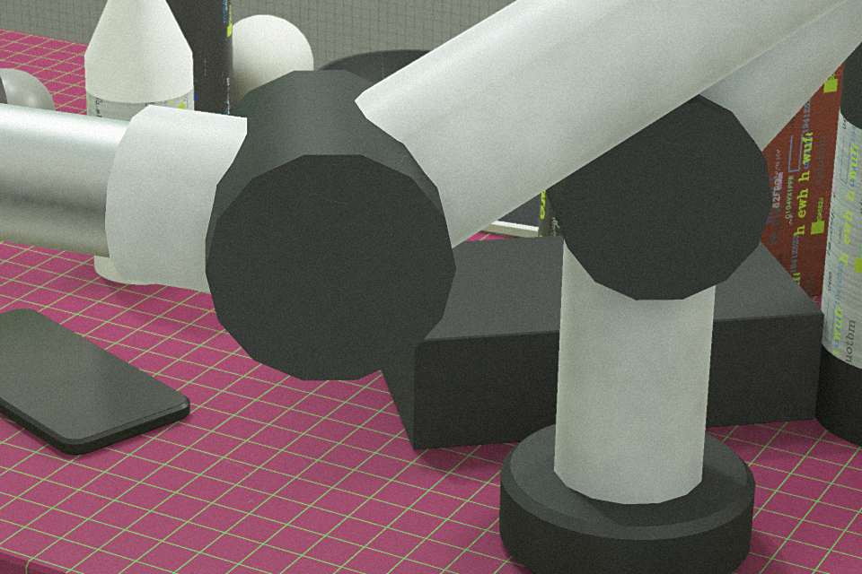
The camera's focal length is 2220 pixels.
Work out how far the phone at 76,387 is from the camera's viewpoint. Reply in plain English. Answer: It's roughly 1088 mm from the lens.
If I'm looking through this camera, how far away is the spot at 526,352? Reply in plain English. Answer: Looks like 1041 mm.
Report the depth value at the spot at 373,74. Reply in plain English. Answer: That's 1491 mm.
